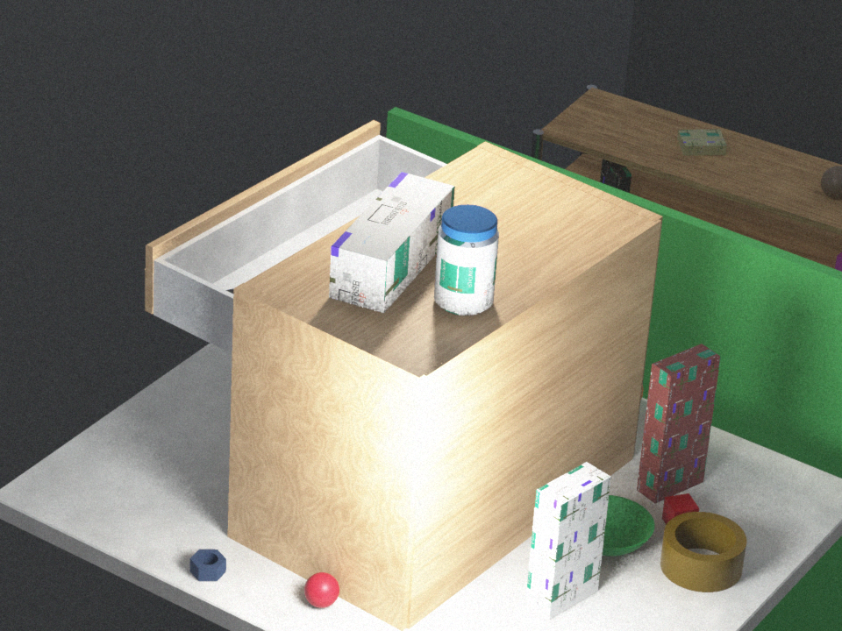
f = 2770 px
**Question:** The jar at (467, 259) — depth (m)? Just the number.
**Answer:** 3.20

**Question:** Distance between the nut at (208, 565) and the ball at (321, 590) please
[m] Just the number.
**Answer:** 0.15

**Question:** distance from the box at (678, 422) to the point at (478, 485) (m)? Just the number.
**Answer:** 0.33

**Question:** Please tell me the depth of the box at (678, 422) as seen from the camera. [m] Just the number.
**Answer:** 3.52

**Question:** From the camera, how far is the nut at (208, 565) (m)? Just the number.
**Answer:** 3.38

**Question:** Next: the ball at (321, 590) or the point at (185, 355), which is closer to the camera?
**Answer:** ball at (321, 590)

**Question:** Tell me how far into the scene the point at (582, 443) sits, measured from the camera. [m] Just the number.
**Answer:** 3.52

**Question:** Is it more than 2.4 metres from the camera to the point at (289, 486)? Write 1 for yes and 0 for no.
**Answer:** 1

